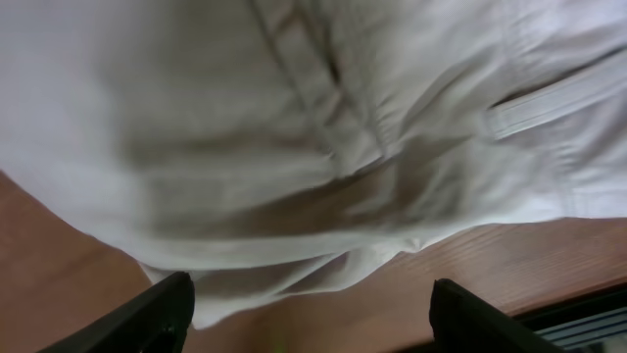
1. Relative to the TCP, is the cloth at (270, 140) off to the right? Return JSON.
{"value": false}
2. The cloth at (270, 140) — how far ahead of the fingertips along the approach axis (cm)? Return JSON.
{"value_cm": 10.3}
